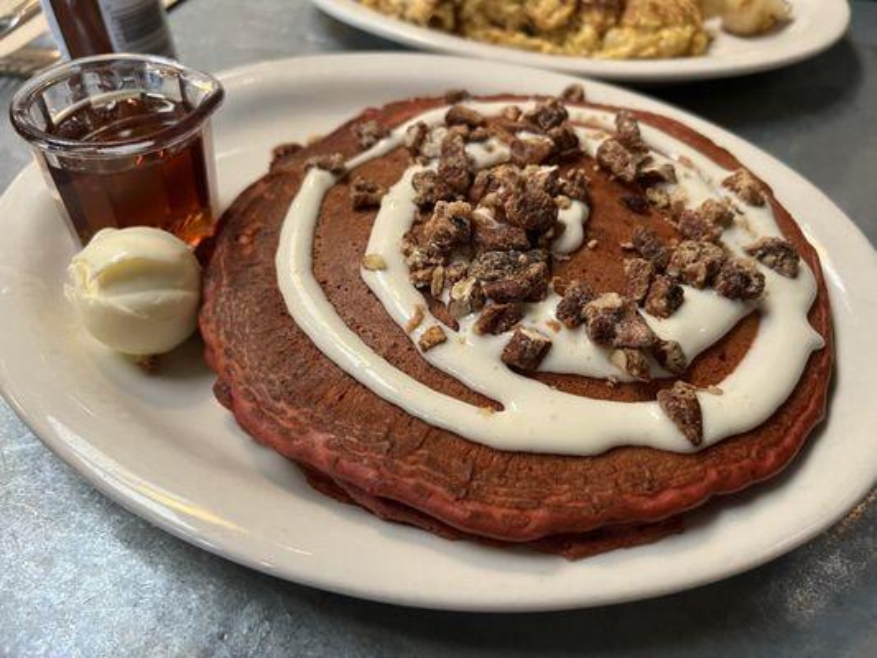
Estimate, in the real 3D scene, the distance from point <555, 301> to the scoop of butter at <135, 290>. 131 mm
What distance separates the scoop of butter from the camera? 385 mm
The candied pecan piece at <512, 275>: less than 200 mm from camera? No
